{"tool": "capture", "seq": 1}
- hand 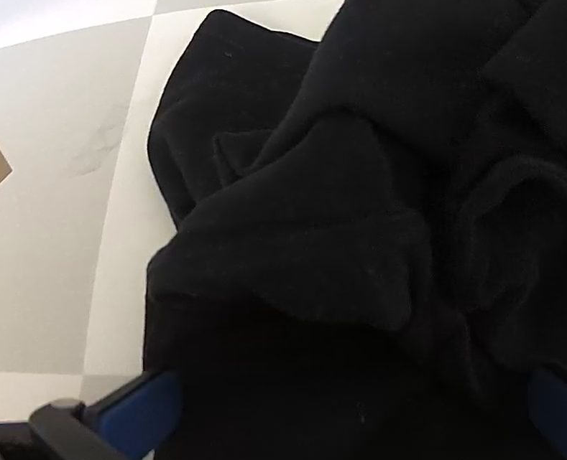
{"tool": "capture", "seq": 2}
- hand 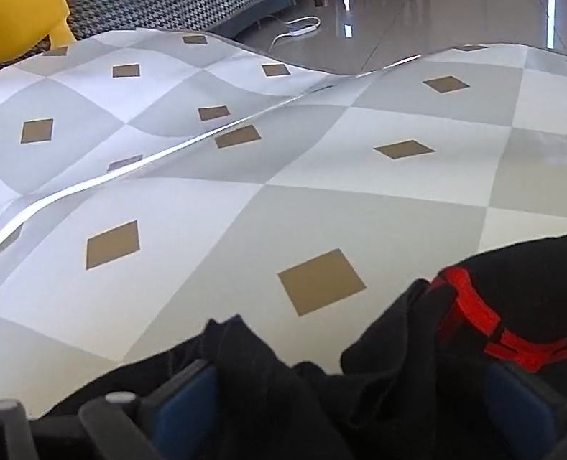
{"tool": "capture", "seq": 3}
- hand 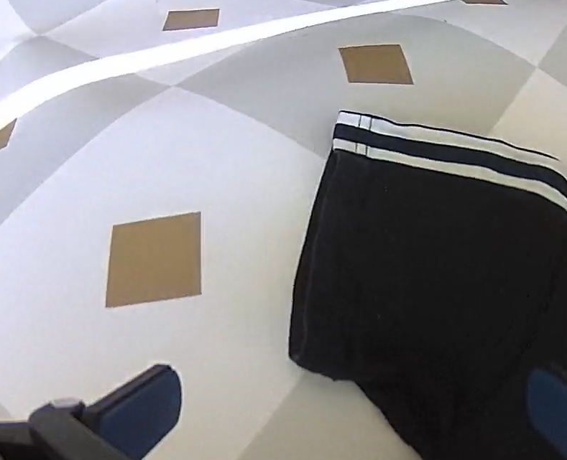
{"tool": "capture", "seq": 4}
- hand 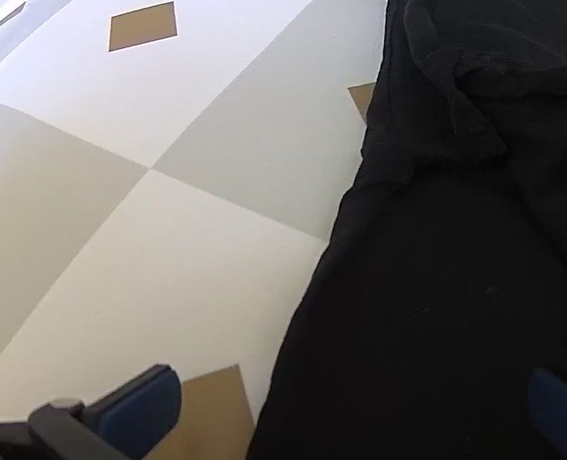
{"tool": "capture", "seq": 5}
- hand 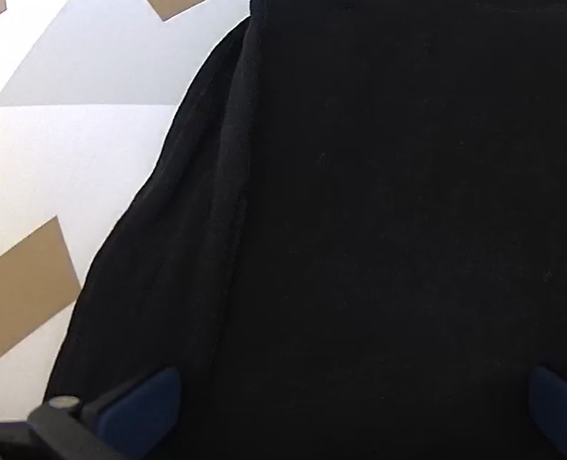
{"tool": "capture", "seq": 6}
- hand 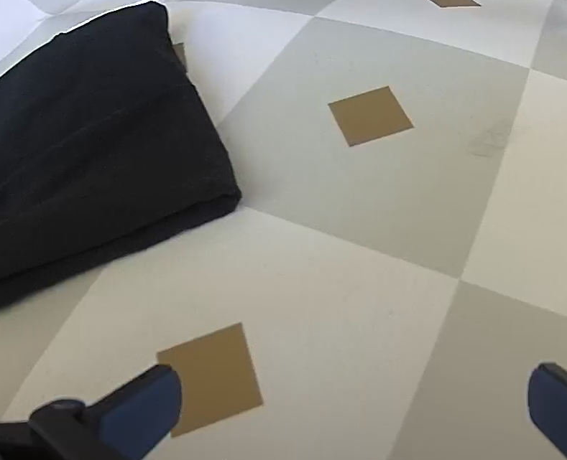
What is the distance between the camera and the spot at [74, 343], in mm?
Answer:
253
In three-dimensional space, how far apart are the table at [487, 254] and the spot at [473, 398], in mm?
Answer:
79
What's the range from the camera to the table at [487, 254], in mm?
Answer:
258
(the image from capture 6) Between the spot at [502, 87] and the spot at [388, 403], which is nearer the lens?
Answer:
spot at [388, 403]
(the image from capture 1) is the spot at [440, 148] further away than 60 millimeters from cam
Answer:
Yes
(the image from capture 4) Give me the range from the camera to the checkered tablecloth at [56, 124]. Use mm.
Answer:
268
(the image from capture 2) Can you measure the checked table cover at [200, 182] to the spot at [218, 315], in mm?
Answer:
168
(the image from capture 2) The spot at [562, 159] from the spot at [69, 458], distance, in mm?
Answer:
419
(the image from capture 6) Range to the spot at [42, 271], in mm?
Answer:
271
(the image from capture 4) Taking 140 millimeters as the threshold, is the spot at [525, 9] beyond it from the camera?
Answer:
Yes
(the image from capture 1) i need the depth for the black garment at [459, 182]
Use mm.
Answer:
126
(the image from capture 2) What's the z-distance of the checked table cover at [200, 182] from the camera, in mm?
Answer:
449
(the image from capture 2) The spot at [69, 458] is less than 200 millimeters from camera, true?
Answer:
Yes
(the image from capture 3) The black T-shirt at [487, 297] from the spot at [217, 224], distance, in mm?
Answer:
128
